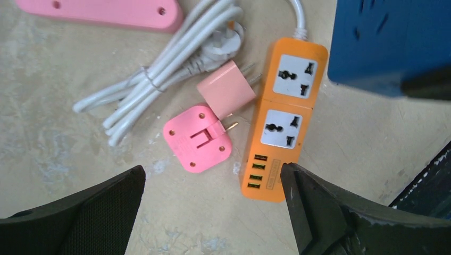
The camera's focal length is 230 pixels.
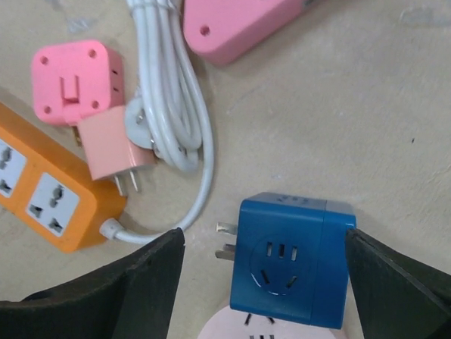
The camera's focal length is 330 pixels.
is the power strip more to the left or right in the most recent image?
Left.
